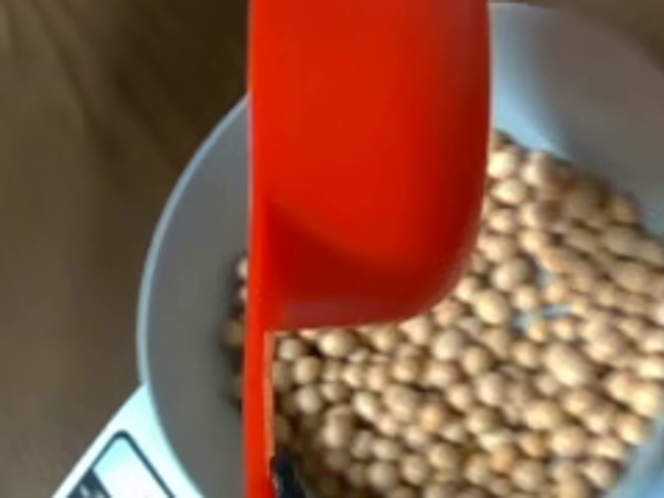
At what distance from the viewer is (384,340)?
0.210 m

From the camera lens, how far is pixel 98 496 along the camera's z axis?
264 mm

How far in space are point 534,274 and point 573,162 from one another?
28 mm

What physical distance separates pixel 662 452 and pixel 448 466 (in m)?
0.053

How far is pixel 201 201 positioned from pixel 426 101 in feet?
0.360

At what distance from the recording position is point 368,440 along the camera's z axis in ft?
0.661

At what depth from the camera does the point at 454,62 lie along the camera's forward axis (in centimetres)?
11.2

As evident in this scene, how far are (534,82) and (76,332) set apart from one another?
195 mm

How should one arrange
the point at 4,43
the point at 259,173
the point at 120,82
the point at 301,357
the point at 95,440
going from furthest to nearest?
the point at 4,43, the point at 120,82, the point at 95,440, the point at 301,357, the point at 259,173

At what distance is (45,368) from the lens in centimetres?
31.9

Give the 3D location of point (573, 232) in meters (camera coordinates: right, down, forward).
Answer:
(0.053, -0.003, 0.205)

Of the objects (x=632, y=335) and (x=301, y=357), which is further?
(x=301, y=357)

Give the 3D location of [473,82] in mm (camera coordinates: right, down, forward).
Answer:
(17, -20, 113)

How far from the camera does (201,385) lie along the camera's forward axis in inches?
7.90

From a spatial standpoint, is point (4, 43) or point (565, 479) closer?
point (565, 479)

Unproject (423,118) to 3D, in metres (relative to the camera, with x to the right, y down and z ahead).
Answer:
(0.011, -0.015, 0.110)

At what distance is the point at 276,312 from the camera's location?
112 mm

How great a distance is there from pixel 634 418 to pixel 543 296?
0.032 meters

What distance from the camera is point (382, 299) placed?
11.5cm

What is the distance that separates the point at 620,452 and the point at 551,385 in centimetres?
1.9

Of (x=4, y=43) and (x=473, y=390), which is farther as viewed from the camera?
(x=4, y=43)

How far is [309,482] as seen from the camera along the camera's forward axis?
8.07 inches

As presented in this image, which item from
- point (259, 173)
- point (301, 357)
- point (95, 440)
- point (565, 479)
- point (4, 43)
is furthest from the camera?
point (4, 43)
